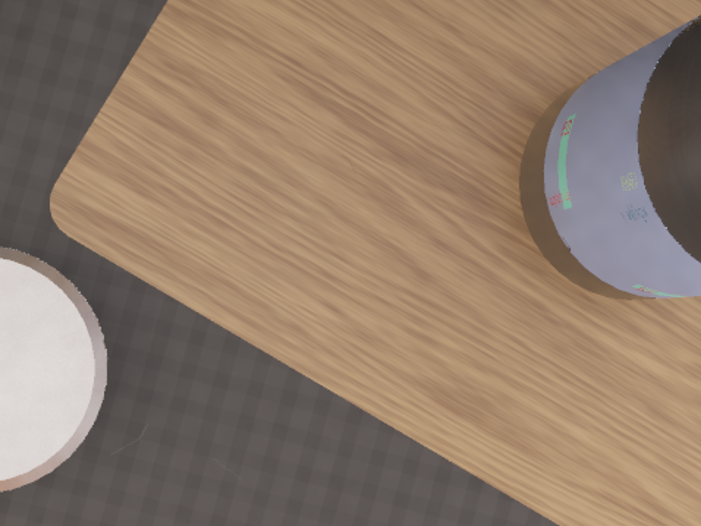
- Please estimate how far the surface at (618, 91) lies from the surface at (43, 384). (Unit: centimeters) Number only.
= 21.8
- Q: distance between the surface at (676, 157) and the surface at (307, 424)? (Unit: centimeters) Number only.
= 22.1
- So how far away from us is the surface at (596, 145) in this picture? (Unit: centimeters) Number only.
= 55.0
- Given the surface at (676, 157) and the surface at (471, 494), return the one farther from the camera.
= surface at (471, 494)
- Tell me the distance between the surface at (668, 243) and the surface at (471, 494). (Unit: centimeters) Number only.
= 17.3
- Let me know the depth of the surface at (668, 243). (Unit: centimeters) Number only.
= 51.4
- Along the viewing direction, how far away is the surface at (43, 384)? (Unit: centimeters) Number only.
= 59.9
- What's the distance to the surface at (618, 91) from the camera position? (Unit: centimeters) Number only.
= 54.0
